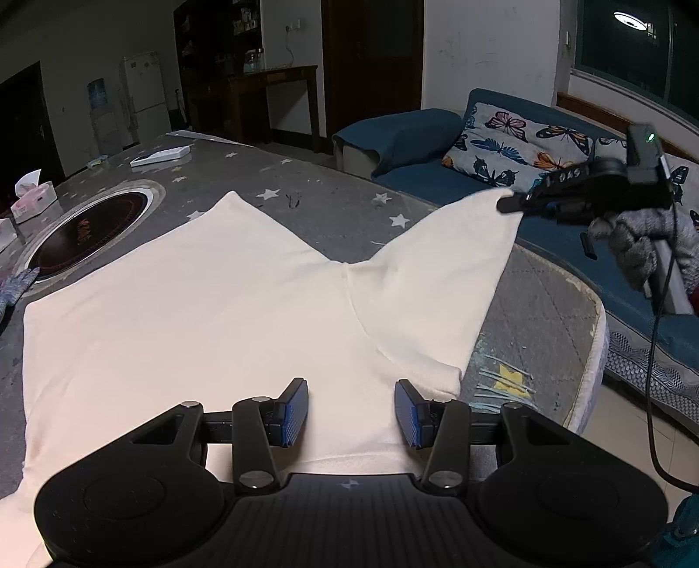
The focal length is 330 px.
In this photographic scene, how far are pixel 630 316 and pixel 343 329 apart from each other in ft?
3.136

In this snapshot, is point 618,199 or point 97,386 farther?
point 618,199

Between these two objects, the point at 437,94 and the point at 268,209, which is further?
the point at 437,94

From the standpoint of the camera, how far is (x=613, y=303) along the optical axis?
71.8 centimetres

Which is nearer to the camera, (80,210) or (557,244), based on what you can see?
(80,210)

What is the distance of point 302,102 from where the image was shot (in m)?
2.295

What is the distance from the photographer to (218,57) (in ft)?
9.551

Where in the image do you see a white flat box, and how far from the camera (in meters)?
(162,155), 0.543 meters

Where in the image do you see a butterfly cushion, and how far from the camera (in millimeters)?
(516, 144), 1151 millimeters

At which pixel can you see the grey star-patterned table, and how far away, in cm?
(332, 206), 34.0 cm

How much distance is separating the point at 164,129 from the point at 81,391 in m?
4.660

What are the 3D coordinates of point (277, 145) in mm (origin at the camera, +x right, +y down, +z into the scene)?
(-701, -1535, 2756)

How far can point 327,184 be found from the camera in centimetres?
38.6

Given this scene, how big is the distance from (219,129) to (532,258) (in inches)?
166.63

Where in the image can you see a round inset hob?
[92, 227]

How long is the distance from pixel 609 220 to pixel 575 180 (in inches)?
2.02

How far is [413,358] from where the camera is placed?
0.183 meters

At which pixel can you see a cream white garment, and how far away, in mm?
(210,306), 222 mm

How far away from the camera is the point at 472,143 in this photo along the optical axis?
1.230m

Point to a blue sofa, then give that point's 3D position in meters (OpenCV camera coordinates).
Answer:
(437, 175), at (0.340, -0.521, 1.180)

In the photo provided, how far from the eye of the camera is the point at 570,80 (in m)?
1.305

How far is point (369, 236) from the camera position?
0.961 ft

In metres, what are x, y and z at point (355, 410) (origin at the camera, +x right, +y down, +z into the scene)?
(0.002, 0.053, 0.163)
